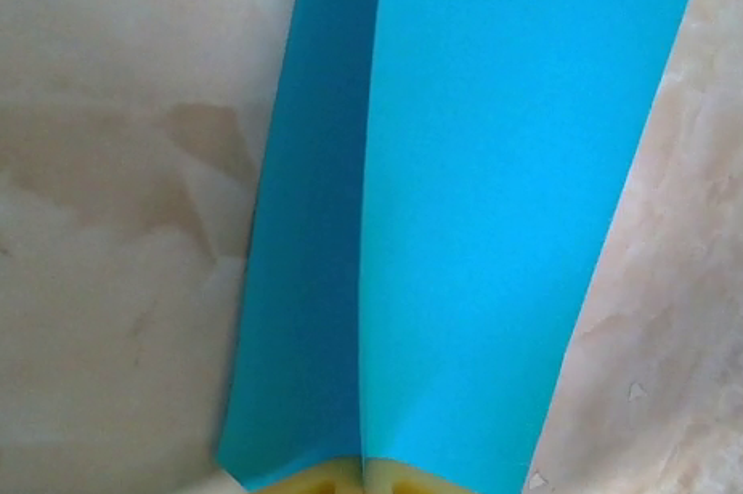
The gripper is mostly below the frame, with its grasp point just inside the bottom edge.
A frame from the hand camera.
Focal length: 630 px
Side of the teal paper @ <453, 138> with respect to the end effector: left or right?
right

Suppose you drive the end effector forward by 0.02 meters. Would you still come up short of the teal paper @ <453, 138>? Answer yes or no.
Yes.

